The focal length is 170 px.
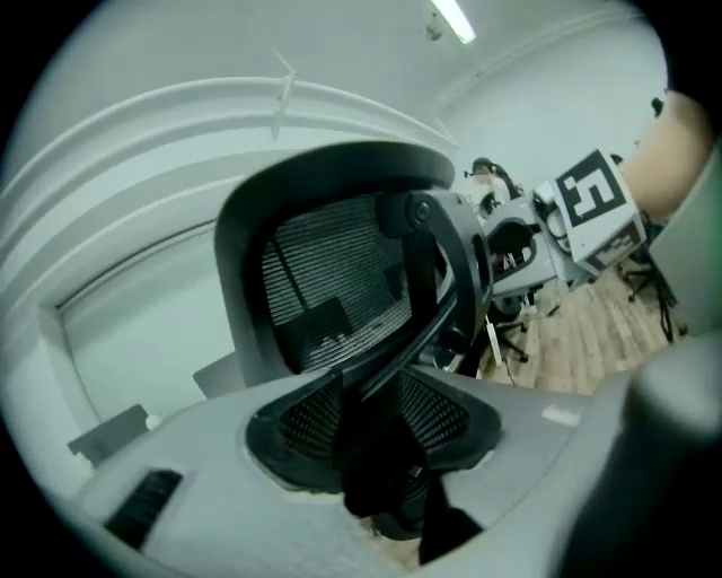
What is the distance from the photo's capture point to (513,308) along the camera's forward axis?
88.2 cm

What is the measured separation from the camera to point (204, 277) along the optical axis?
745mm

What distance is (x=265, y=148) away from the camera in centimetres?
74.2

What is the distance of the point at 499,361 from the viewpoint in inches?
25.86

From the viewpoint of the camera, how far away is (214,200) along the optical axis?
26.78 inches

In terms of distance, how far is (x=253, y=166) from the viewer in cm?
77.5

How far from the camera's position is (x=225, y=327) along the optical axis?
773mm
